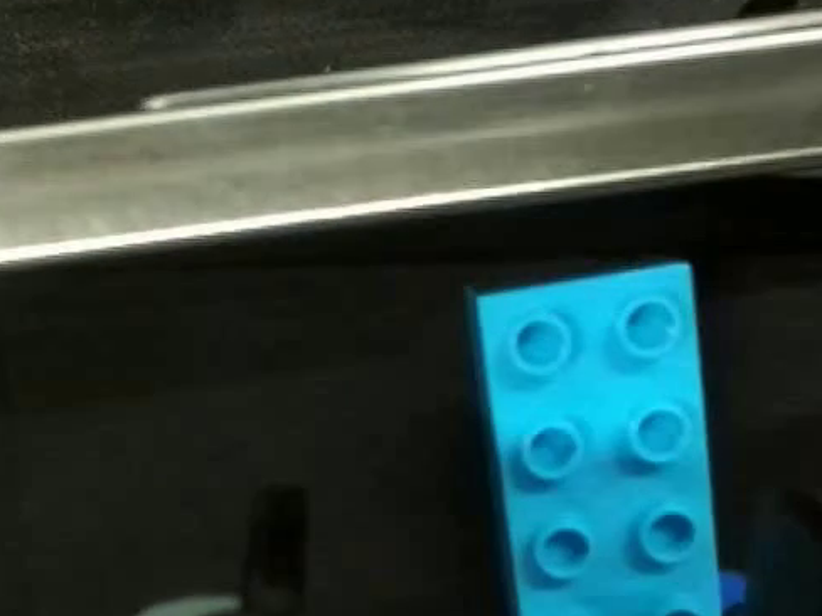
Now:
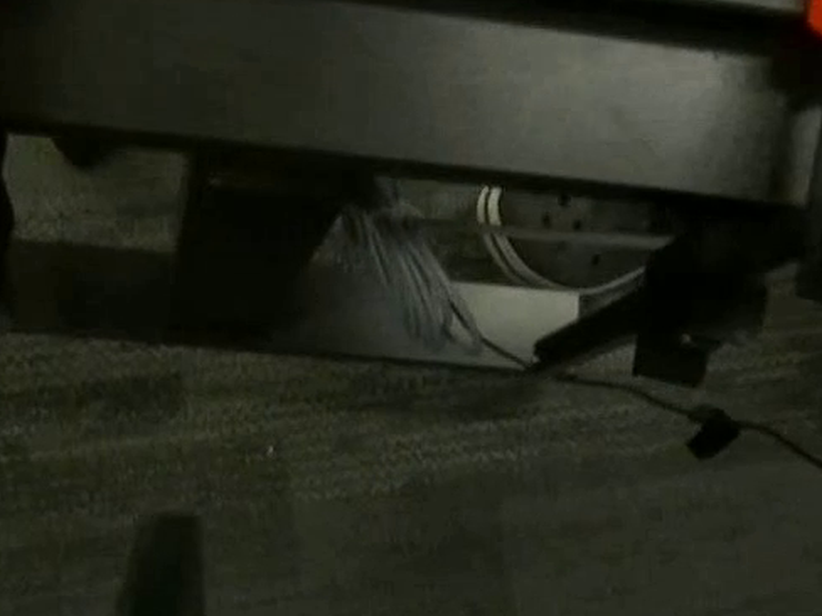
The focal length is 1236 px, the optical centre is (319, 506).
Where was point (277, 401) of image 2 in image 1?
[335, 15]
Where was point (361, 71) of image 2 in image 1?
out of view
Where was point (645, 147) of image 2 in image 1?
out of view
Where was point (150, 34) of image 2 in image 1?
out of view
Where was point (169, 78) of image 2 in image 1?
out of view
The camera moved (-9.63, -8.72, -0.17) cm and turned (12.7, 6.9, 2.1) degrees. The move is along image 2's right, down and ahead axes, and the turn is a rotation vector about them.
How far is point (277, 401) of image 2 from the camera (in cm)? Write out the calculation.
Same point in image 1: (335, 15)
Lens distortion: small
Corrected for the turn = (335, 15) rotated by (-12.7, -6.9, -2.1) degrees = (176, 312)
Shift in x = 176 - 277 = -101 px
Pixels from centre = 176 - 319 = -143 px
Depth = (focal length * move right - pixels from centre * move ahead) / shift = (1236 * (-9.63) - (-143) * (-0.17)) / (-101) = (-11902.68 - 24.31) / (-101) = -11926.99 / (-101) = 118.1 cm
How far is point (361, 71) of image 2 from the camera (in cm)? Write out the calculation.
Same point in image 1: out of view, so can't triangulate
Depth by eye: about 37.3 cm
